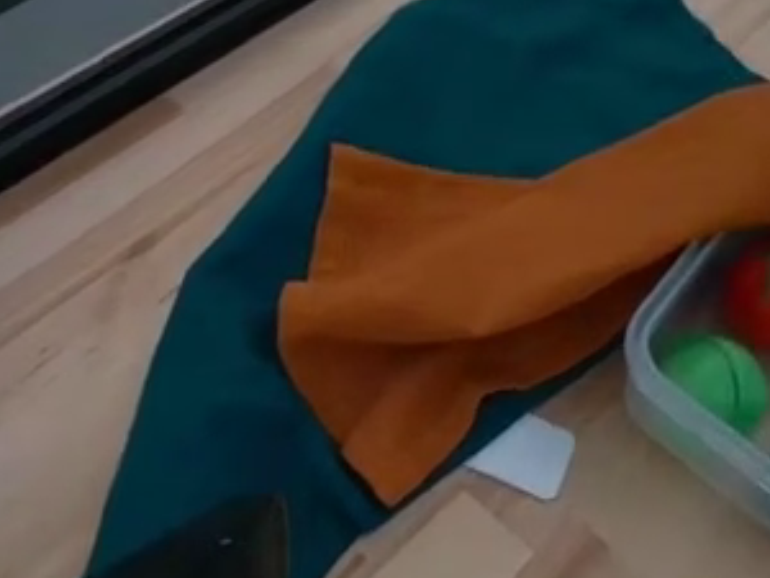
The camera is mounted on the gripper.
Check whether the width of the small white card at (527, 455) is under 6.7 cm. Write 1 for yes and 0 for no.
1
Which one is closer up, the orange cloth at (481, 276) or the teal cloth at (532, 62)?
The orange cloth
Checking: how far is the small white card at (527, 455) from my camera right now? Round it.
~37 cm
